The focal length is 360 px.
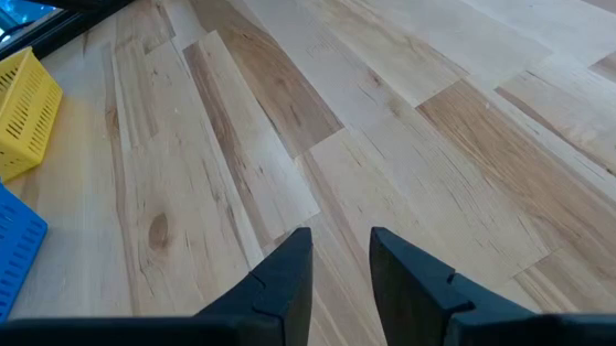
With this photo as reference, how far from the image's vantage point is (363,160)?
23.1cm

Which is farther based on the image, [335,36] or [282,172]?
[335,36]

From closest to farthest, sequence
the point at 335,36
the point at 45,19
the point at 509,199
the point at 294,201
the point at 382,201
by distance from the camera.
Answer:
the point at 509,199 < the point at 382,201 < the point at 294,201 < the point at 335,36 < the point at 45,19

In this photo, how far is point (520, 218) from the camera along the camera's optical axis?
0.177 m

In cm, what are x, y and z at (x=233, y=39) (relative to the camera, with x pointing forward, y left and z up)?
(37.4, 7.7, 13.8)

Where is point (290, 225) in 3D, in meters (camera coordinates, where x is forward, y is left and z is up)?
(0.223, 0.010, -0.033)

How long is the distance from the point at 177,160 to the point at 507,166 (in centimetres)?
24.0

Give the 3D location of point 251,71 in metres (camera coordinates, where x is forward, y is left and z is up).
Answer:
(0.331, 0.052, 0.093)

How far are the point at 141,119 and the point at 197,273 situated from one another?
193 mm

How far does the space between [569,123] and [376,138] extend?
10.6cm

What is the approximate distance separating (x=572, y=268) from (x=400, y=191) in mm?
89

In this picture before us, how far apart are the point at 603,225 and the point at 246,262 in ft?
0.607

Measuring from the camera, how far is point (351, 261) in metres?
0.196

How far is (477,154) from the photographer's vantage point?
20.4 centimetres

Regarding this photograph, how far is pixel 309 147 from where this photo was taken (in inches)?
9.97

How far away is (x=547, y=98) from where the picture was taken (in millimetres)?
208

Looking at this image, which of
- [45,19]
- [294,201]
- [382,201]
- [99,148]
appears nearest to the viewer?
[382,201]

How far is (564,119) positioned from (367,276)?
0.458 feet

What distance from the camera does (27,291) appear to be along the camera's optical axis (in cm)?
27.4

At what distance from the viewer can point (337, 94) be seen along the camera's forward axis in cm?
27.4

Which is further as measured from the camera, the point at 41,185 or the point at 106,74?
the point at 106,74

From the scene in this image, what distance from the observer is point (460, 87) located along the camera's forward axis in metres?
0.235

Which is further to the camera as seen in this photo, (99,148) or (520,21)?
(99,148)
